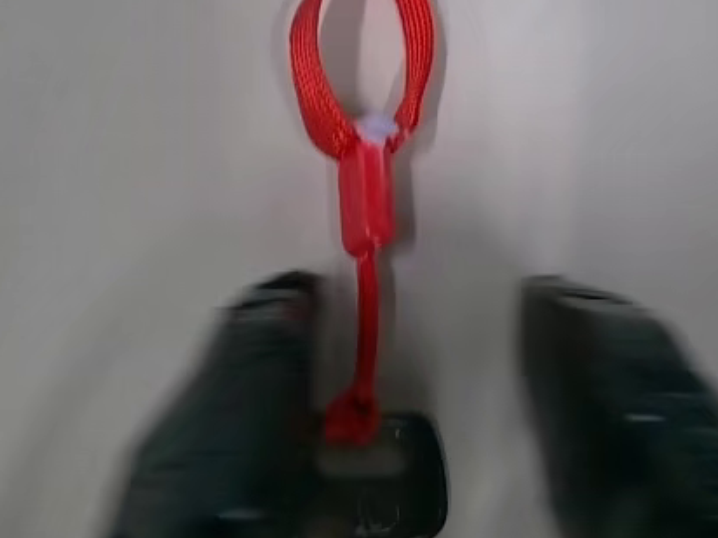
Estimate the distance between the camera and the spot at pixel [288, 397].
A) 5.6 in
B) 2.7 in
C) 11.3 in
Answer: B
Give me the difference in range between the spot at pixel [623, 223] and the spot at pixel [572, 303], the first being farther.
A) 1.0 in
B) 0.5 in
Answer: A
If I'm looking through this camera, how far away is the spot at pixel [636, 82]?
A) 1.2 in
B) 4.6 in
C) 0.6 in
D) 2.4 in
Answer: B
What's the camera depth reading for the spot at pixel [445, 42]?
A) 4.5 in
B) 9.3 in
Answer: A
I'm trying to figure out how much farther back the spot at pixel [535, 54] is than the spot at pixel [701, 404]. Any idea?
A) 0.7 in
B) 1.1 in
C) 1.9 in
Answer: C
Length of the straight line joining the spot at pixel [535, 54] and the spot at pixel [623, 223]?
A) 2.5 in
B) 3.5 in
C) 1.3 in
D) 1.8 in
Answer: C
